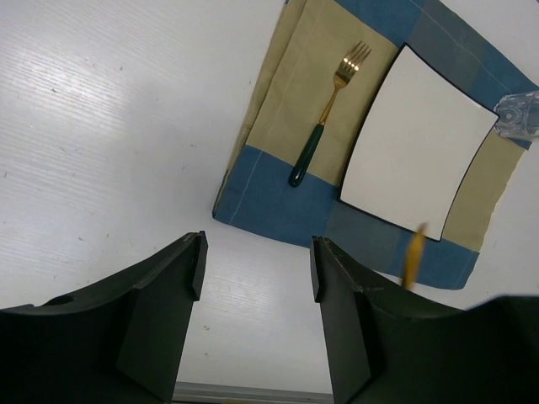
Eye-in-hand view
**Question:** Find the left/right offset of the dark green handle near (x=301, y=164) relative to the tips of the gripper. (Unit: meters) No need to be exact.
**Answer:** Right by 0.04m

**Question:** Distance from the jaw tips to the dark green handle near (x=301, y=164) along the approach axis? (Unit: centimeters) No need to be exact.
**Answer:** Around 22cm

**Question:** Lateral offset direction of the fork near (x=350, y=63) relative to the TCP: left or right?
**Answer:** Right

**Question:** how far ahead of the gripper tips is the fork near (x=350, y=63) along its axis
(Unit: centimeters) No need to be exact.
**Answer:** Around 31cm

